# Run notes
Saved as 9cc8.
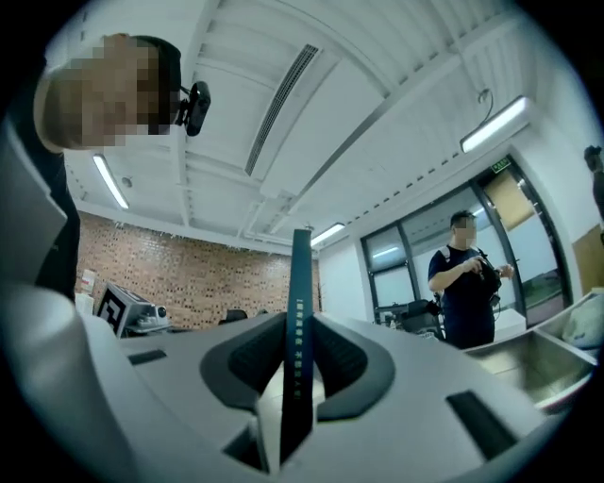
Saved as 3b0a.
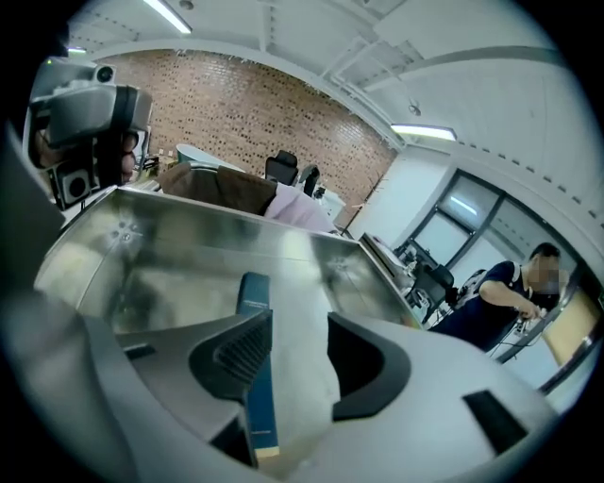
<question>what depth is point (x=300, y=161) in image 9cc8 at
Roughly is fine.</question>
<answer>1.4 m.</answer>
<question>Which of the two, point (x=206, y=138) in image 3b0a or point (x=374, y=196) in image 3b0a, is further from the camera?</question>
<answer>I think point (x=374, y=196) in image 3b0a.</answer>
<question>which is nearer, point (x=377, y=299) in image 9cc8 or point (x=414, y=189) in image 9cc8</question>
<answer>Point (x=414, y=189) in image 9cc8 is nearer the lens.</answer>
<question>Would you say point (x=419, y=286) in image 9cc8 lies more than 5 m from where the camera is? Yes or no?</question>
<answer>no</answer>
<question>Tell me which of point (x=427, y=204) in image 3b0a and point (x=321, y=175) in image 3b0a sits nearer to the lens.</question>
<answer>It looks like point (x=427, y=204) in image 3b0a is nearer.</answer>
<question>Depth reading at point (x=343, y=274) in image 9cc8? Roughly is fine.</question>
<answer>The camera is 3.2 m from point (x=343, y=274) in image 9cc8.</answer>
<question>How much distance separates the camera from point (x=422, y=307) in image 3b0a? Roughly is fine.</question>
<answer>Estimated at 1.1 m.</answer>
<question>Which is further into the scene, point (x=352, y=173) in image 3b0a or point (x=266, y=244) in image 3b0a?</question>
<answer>The more distant is point (x=352, y=173) in image 3b0a.</answer>
